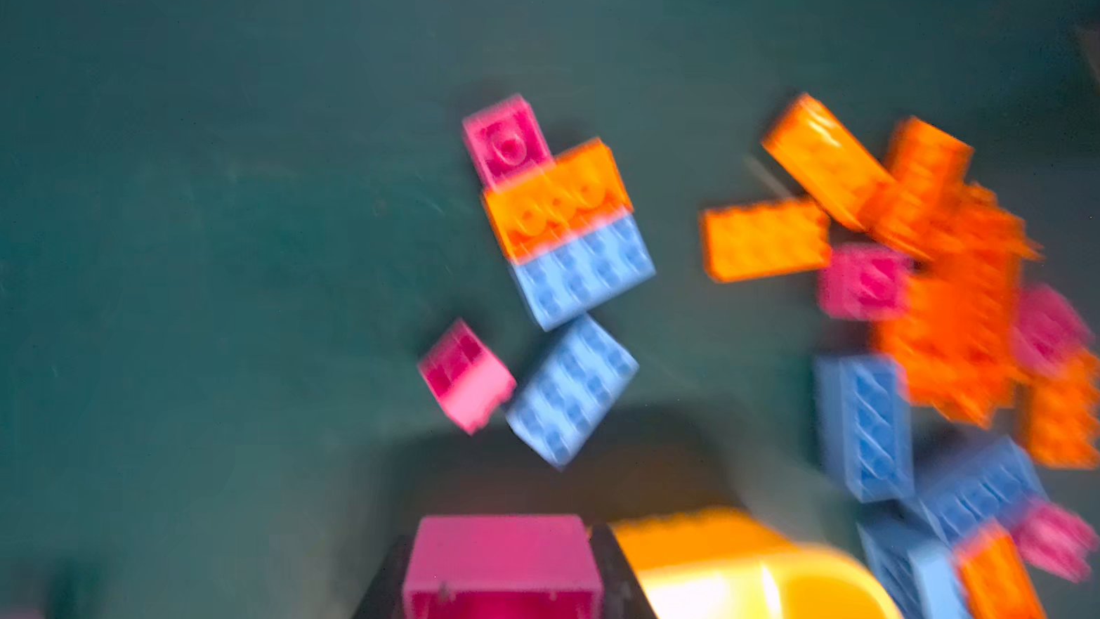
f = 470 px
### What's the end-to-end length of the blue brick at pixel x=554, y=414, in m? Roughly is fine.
I'd say 0.06 m.

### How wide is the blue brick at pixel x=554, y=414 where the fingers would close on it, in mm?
Something like 40 mm.

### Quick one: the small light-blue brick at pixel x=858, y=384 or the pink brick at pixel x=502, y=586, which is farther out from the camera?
That's the small light-blue brick.

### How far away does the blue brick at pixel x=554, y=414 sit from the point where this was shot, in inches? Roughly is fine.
9 in.

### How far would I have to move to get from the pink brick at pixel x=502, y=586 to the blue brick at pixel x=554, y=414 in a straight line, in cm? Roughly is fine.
Best guess: 16 cm.

